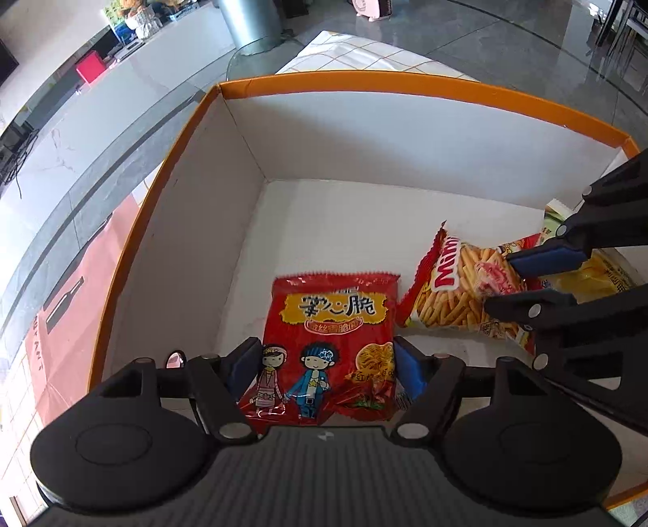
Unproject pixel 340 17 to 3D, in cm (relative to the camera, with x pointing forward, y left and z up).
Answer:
(115.0, -8.5, 131.5)

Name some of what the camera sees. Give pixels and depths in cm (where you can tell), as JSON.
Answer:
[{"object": "green-white packet", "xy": [556, 219]}, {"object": "orange-rimmed white box", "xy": [363, 84], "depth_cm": 15.5}, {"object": "yellow chip packet", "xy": [595, 275]}]

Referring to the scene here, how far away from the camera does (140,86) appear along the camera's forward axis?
3.233ft

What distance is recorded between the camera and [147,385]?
0.071m

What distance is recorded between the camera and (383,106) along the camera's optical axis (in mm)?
170

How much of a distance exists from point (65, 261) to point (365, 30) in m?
1.628

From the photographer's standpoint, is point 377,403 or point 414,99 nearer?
point 377,403

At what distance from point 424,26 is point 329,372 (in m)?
1.566

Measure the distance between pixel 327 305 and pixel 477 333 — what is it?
103mm

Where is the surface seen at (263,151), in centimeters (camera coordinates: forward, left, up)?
(22.8, 4.9, 9.7)

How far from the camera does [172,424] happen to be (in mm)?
56

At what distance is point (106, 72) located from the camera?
33.02 inches

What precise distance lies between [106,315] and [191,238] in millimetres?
76

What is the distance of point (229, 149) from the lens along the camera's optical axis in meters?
0.199

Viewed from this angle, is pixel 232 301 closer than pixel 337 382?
No

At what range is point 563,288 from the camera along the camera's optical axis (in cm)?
13.5

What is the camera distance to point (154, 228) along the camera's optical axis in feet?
0.461

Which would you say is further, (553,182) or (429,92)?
(553,182)
